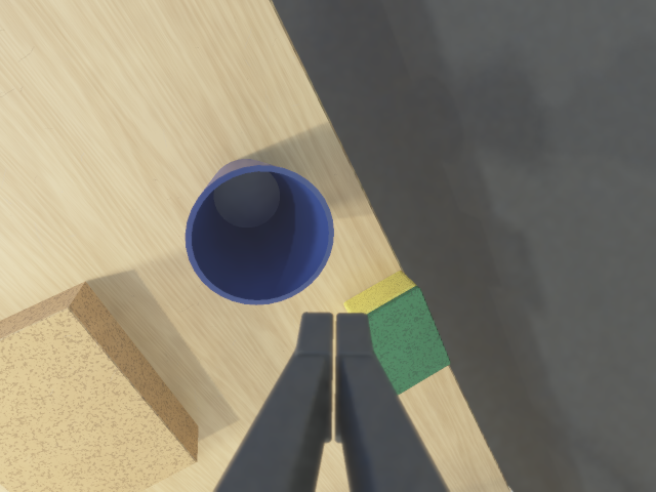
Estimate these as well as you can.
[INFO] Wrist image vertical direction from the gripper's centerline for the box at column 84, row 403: Down
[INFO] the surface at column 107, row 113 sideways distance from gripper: 5.7 inches left
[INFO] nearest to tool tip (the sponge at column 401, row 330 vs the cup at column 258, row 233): The cup
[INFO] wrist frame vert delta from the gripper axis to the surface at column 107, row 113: 2.6 inches up
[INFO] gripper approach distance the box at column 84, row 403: 5.1 inches
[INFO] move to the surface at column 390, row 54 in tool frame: 2.2 inches right / 5.1 inches up / 14.9 inches forward
